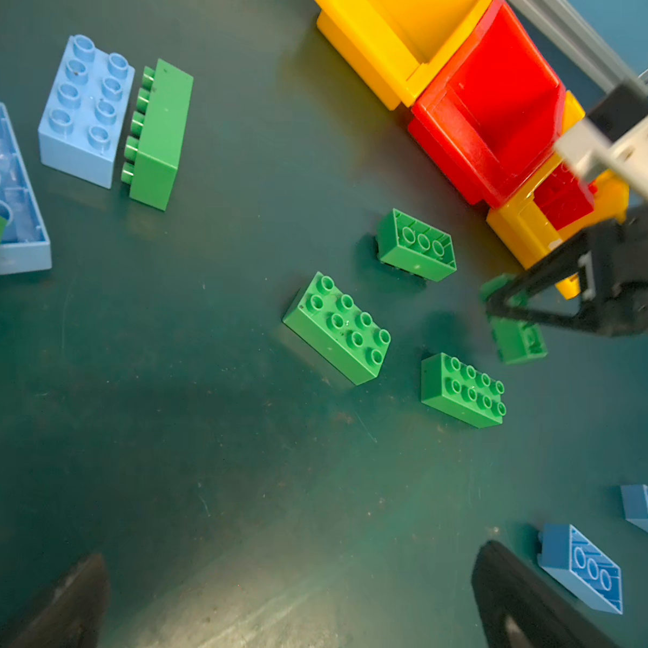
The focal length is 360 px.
<question>I want to know how far the blue brick located at (85,111) is from the green lego located at (153,142). (Unit: cm)</question>
<answer>roughly 3.6 centimetres</answer>
<question>How wide is the green lego located at (153,142), for grasping purposes (cm)?</question>
<answer>Best guess: 2.6 centimetres.</answer>
<question>I'd like the real length of the blue brick located at (85,111), please. (Unit: cm)</question>
<answer>Somewhere around 6.6 centimetres.</answer>
<question>Along the viewing direction, how far away is the green lego located at (153,142) (cm)?</question>
<answer>Depth: 17.3 centimetres.</answer>
